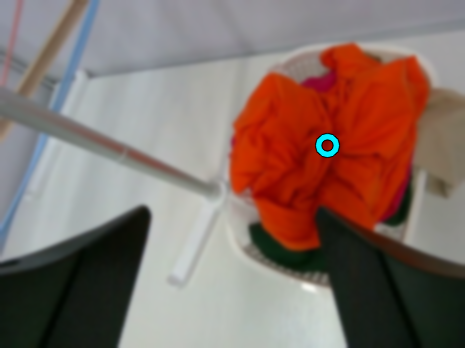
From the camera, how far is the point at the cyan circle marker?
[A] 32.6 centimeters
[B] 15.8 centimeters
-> A
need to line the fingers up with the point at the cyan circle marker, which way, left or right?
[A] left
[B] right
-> B
